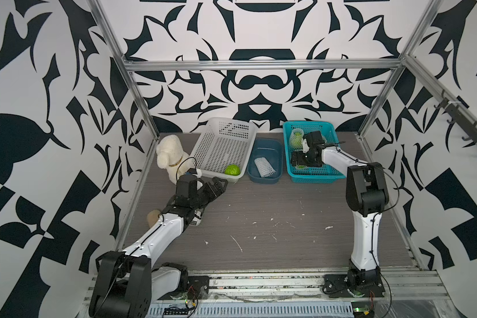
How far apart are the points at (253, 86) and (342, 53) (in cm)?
41.1
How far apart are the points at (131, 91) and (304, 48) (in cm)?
80.9
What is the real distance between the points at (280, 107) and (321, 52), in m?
0.32
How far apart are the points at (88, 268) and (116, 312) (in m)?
0.48
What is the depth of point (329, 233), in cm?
88.4
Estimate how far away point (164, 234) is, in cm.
53.0
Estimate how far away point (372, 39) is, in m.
0.88
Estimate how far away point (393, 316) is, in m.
0.71
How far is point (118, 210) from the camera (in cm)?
94.7
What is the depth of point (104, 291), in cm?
41.1
